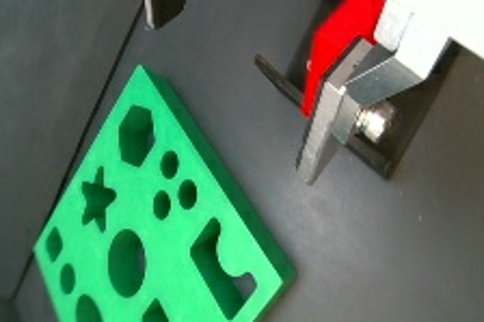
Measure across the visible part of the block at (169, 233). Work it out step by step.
Actual size ≈ 24.4 cm
Edges: (56, 311), (237, 188)
Size in pixels = √((237 - 56)² + (311 - 188)²) = 219 px
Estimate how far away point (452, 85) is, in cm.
27.7
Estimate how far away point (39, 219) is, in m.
0.49
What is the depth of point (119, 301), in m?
0.35
